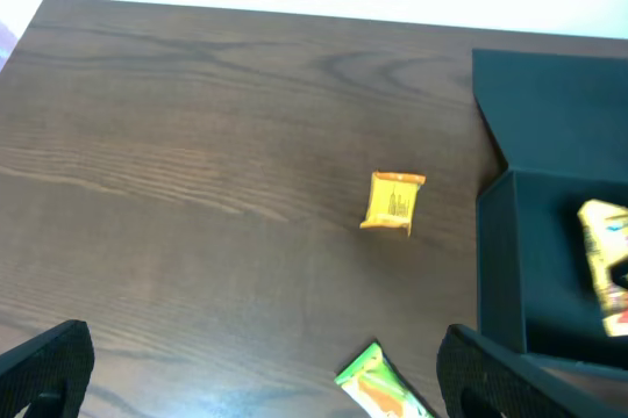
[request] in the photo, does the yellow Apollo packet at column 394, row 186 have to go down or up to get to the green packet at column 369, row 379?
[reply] down
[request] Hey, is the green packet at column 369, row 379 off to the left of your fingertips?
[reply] no
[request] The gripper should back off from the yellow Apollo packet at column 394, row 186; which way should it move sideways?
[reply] left
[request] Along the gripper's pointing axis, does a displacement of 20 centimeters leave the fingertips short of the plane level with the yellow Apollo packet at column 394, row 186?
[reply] yes
